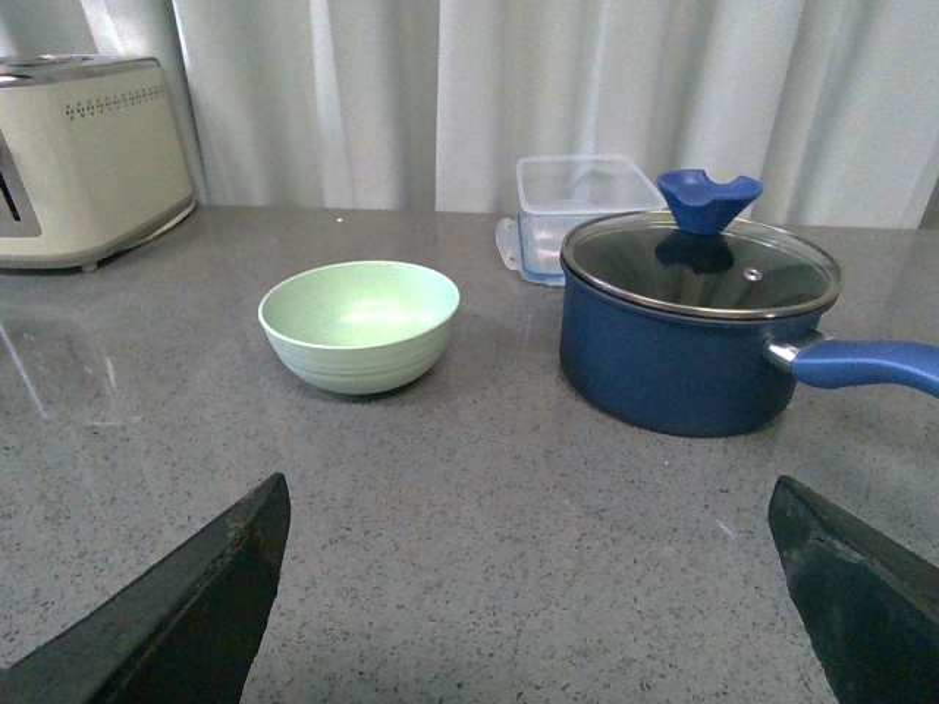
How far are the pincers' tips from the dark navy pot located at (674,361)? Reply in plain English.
The dark navy pot located at (674,361) is located 24.3 cm from the end effector's fingertips.
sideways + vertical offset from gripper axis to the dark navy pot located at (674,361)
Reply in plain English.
The alignment correction needed for the dark navy pot located at (674,361) in gripper coordinates is 10.3 cm to the right and 9.1 cm down.
